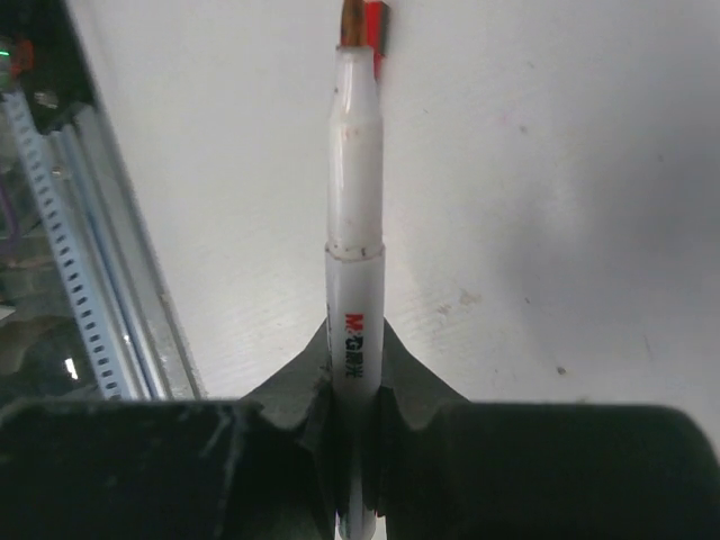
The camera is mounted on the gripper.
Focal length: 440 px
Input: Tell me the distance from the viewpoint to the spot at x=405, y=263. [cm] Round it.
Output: I'd estimate 23cm.
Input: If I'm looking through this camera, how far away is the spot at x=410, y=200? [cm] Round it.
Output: The spot at x=410, y=200 sits about 22cm away.
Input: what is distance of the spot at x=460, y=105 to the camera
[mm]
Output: It's 202mm away.
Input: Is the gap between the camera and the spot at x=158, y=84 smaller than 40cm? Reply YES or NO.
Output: YES
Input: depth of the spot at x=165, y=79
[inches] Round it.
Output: It's roughly 11in from the lens.
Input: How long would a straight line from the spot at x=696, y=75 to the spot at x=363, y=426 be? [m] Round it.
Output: I'd say 0.18m.
